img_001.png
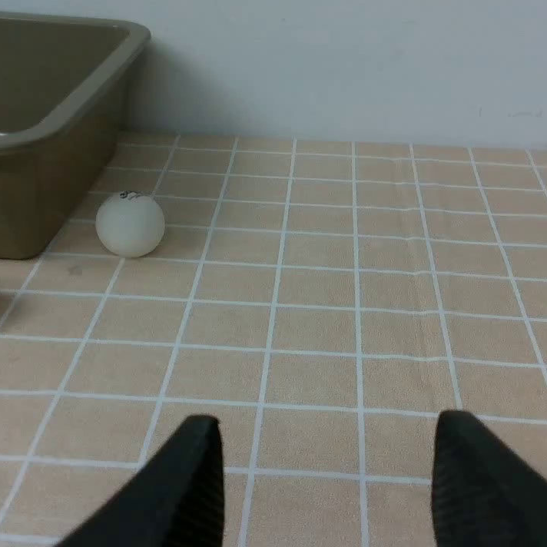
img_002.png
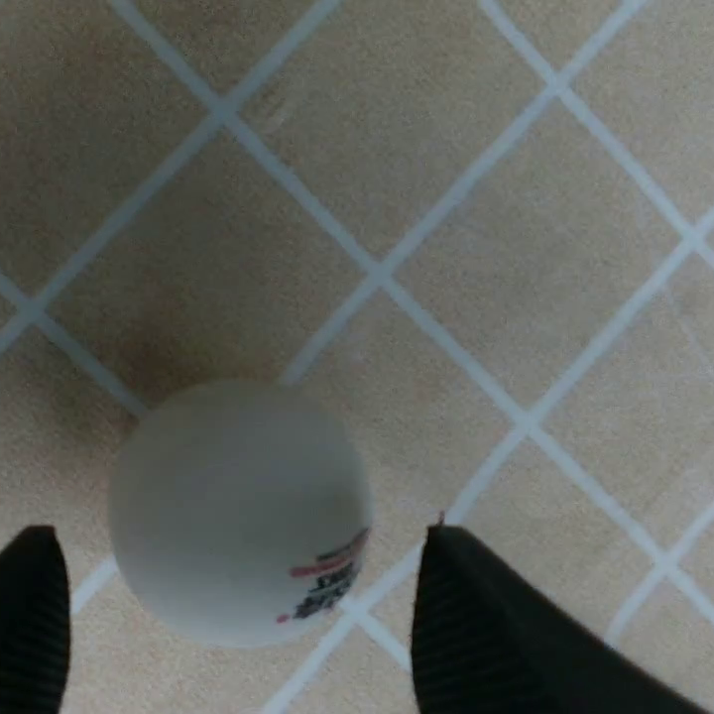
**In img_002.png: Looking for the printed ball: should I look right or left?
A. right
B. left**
B

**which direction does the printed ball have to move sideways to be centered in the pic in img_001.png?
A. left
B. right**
B

